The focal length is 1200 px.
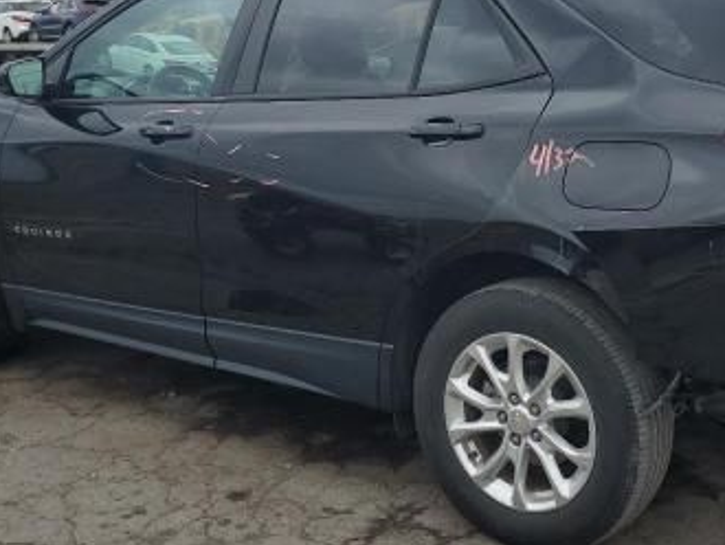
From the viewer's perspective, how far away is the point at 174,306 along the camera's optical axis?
4.04 m

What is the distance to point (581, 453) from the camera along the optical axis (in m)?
3.08

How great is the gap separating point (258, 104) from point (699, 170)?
1.49 metres

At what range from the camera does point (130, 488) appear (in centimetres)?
375

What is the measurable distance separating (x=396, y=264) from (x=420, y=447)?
2.26 feet

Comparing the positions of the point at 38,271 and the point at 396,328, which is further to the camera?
the point at 38,271

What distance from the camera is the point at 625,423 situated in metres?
2.97

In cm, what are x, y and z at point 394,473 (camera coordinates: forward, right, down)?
(381, 10, 63)

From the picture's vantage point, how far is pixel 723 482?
12.1 ft

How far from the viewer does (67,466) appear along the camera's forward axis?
3937 mm

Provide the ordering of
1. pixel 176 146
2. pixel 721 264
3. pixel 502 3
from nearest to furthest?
pixel 721 264, pixel 502 3, pixel 176 146

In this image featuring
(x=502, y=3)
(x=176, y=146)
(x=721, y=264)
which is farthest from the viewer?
(x=176, y=146)

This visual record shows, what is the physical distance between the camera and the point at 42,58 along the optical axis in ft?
15.1

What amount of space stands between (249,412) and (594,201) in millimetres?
1833

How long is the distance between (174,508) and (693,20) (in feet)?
6.61

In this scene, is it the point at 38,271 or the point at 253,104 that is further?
the point at 38,271

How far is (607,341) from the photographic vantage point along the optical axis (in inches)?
118

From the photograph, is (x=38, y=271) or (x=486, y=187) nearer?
(x=486, y=187)

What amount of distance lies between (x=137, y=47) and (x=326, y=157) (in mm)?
1162

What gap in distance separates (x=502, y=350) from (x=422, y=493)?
666mm

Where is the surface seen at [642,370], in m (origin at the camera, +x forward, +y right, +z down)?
(2.99, 0.70, 0.25)

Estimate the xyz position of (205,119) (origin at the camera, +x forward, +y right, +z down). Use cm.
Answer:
(388, -50, -49)

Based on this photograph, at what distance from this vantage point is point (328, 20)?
3741 mm
